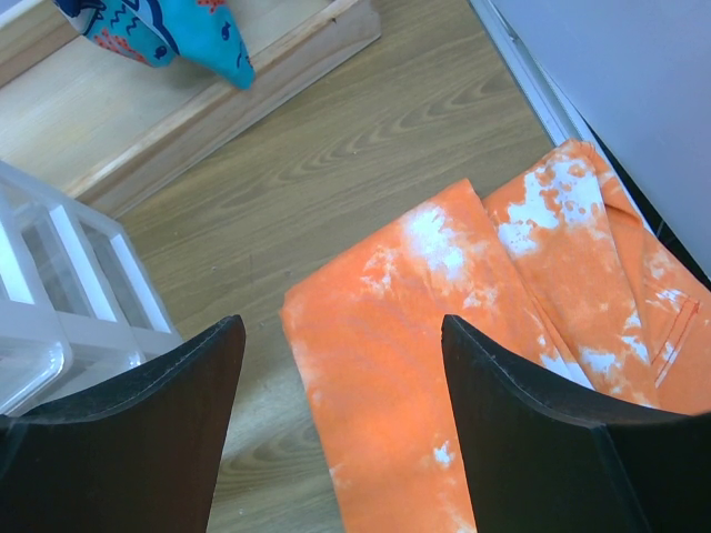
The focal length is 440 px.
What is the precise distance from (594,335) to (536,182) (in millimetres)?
121

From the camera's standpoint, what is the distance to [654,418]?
64 millimetres

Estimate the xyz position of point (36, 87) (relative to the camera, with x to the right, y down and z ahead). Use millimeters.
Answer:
(-345, -194, 461)

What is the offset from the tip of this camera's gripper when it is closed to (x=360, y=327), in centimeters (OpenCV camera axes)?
(0.7, 2.2, 16.1)

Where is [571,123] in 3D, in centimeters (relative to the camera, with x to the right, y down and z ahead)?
(20.2, -13.8, 41.0)

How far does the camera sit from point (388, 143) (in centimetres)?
38.5

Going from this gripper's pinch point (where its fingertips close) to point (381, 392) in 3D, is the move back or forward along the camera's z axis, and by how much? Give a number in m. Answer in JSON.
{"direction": "forward", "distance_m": 0.154}

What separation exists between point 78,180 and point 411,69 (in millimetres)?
307

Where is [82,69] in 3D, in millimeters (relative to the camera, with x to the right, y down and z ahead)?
(-292, -212, 457)

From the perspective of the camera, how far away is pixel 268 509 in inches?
12.67

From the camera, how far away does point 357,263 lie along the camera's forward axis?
0.32 meters

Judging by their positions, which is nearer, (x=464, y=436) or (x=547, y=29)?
(x=464, y=436)

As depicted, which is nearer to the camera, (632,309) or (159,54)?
(632,309)

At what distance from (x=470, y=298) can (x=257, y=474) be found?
8.18 inches

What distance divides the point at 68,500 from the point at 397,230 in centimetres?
27.9

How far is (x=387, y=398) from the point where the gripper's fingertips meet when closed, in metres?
0.17

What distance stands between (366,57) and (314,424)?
331mm

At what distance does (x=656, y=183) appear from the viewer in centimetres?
36.5

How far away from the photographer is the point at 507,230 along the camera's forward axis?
31.8cm

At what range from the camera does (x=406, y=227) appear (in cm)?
32.3

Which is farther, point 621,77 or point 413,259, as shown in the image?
point 621,77

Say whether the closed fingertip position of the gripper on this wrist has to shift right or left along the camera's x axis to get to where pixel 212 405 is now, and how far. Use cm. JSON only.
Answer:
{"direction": "left", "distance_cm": 3.3}

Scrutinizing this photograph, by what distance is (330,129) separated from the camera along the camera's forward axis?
0.40 metres

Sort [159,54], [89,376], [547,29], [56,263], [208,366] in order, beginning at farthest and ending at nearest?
[547,29]
[159,54]
[56,263]
[89,376]
[208,366]

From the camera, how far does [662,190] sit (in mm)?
362

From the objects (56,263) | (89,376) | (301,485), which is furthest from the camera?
(301,485)
